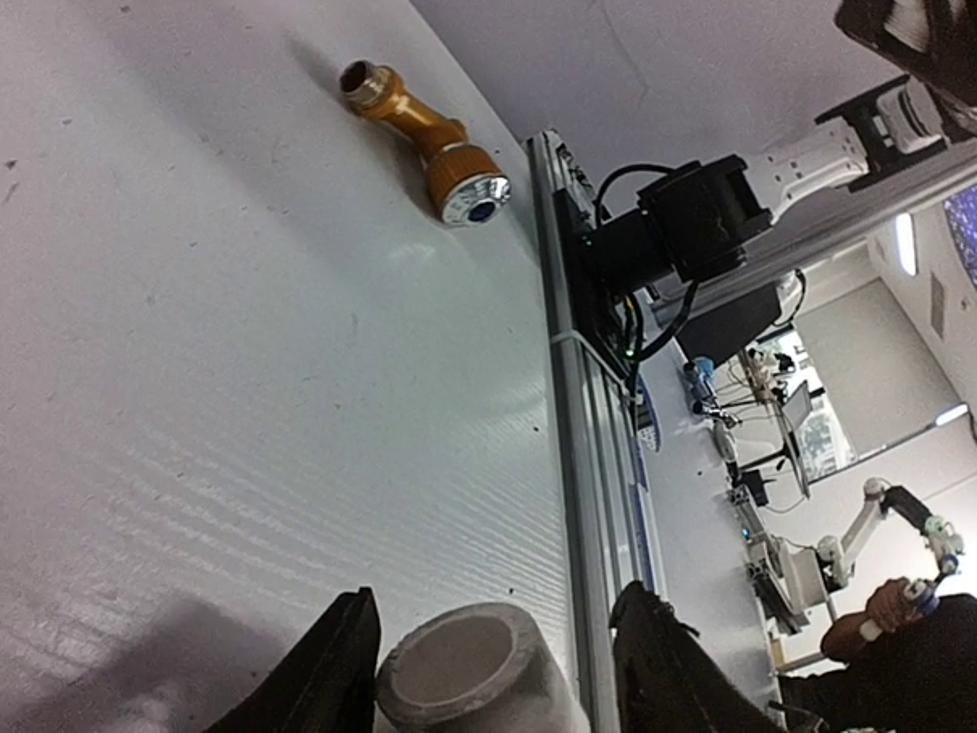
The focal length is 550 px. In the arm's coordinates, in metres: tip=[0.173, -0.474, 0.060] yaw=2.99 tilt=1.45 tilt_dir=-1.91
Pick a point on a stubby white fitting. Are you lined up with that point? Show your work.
Stubby white fitting: at (469, 669)
Where the gripper would land if lowered vertically: (489, 618)
Error right in the image ~ -0.002 m
Error up in the image ~ -0.010 m
Image right, in the arm's axes = (cos(yaw), sin(yaw)) = (cos(2.99), sin(2.99)) = (-0.989, 0.151)
Image up, in the arm's axes = (-sin(yaw), cos(yaw)) = (-0.151, -0.989)
Move = error right * image right + error up * image up = -0.002 * (-0.989, 0.151) + (-0.010) * (-0.151, -0.989) = (0.003, 0.010) m
Goal = tip + move = (0.173, -0.474) + (0.003, 0.010) = (0.176, -0.464) m
Distance to move = sqrt(0.003**2 + 0.010**2) = 0.010 m
Lined up (within 0.02 m)? 0.010 < 0.02, so yes
